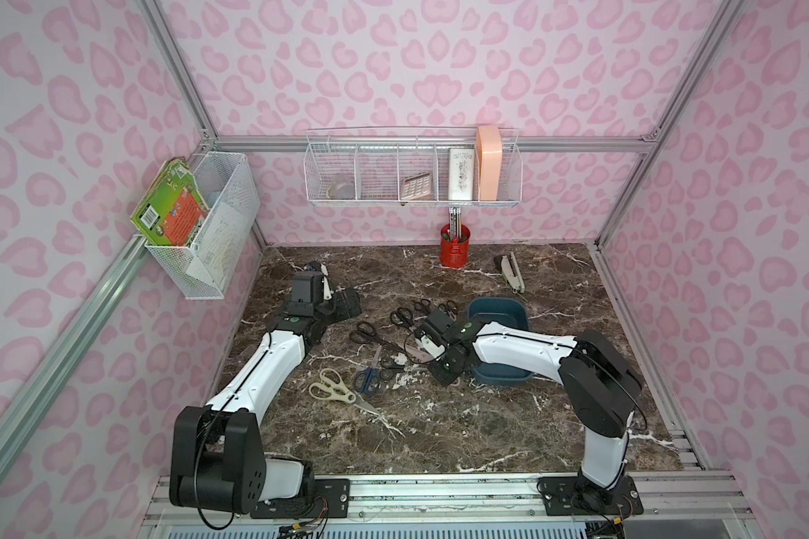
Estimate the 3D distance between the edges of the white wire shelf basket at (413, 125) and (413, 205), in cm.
23.4
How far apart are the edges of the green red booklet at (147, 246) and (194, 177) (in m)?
0.187
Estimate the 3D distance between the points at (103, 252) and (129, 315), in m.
0.140
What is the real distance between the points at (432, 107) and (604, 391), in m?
0.768
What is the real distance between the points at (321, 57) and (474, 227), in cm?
66.8
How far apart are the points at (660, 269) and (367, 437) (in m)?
0.910
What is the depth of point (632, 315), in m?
1.094
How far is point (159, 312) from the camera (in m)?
0.795
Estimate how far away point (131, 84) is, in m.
0.714
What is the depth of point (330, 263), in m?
1.186
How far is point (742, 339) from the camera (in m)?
0.756
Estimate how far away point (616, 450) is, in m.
0.553
